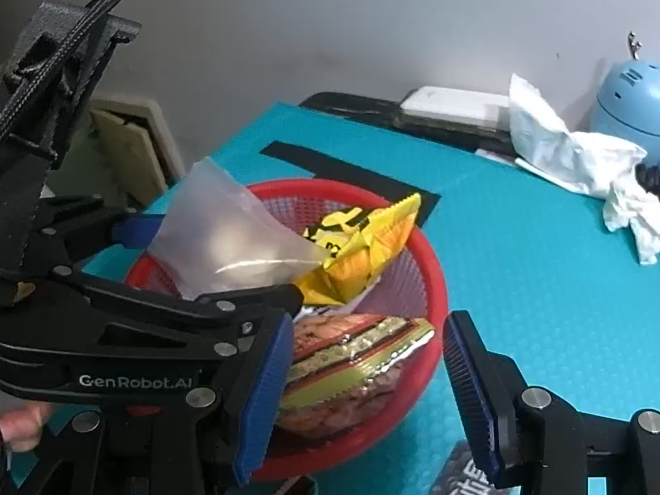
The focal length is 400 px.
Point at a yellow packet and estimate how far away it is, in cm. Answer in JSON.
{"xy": [360, 238], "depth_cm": 18.2}
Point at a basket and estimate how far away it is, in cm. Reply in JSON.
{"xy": [411, 288], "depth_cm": 20.5}
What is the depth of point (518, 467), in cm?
6.3
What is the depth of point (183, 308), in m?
0.122
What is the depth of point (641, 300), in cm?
22.4
